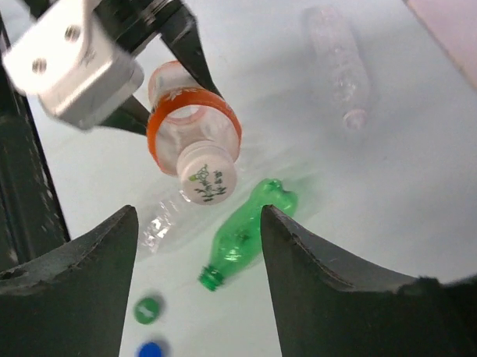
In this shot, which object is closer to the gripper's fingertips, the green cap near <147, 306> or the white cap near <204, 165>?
the white cap
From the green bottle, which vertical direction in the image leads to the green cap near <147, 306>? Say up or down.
down
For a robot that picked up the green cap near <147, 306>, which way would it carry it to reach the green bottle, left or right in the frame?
right
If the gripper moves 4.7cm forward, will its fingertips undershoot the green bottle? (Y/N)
Y
